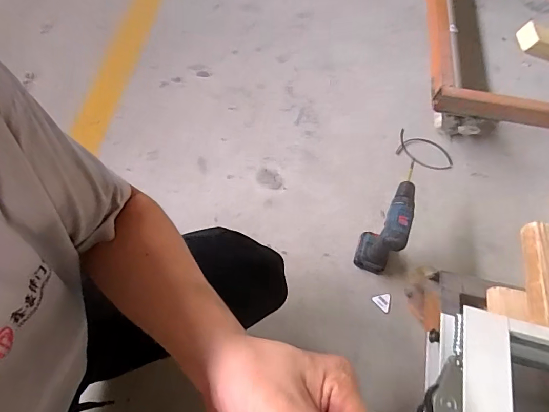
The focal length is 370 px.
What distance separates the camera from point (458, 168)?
106.7 centimetres

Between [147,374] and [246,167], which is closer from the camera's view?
[147,374]

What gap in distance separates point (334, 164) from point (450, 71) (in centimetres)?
38.4

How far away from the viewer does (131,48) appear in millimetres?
1434

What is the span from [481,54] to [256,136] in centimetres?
89.8

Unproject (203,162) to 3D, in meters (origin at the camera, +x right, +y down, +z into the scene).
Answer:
(-0.198, -0.122, 1.006)

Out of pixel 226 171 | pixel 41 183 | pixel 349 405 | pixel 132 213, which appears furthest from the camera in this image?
pixel 226 171

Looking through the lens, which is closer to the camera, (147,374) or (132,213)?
(132,213)

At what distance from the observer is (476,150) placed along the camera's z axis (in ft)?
3.56

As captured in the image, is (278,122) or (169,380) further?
(278,122)

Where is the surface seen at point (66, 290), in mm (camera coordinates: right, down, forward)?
(-194, 79, 334)

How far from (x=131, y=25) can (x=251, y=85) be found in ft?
2.04

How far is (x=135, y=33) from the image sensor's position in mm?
1422

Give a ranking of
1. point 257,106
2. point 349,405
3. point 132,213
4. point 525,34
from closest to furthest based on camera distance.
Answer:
1. point 349,405
2. point 132,213
3. point 525,34
4. point 257,106

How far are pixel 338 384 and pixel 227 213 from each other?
752 millimetres

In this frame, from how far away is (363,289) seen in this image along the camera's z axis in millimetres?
887

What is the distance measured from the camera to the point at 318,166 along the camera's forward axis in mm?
1035

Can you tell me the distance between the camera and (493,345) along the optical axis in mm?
279

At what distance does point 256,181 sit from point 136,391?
569 millimetres

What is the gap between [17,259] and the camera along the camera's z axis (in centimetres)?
25.9

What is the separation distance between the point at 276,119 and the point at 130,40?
0.78 meters

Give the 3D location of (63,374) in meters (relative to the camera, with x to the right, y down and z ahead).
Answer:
(-0.211, 0.168, 0.360)

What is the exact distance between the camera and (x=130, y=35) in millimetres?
1426
